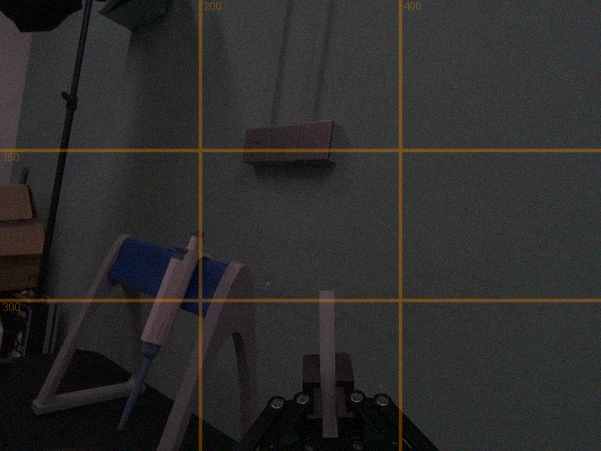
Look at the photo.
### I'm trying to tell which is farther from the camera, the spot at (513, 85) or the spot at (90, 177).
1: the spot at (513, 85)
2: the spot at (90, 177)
2: the spot at (90, 177)

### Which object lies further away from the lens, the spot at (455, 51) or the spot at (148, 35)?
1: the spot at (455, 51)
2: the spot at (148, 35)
2: the spot at (148, 35)

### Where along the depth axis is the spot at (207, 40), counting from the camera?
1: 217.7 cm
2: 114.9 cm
2: 114.9 cm

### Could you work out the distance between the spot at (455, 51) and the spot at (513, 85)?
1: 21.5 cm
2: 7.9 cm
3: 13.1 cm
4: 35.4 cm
3: 13.1 cm

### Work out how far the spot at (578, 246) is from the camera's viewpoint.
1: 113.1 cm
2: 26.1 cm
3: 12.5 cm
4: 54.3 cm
4: 54.3 cm

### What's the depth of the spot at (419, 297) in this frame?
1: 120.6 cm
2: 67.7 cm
2: 67.7 cm

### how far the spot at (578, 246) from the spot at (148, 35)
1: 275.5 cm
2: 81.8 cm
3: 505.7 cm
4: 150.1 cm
4: 150.1 cm

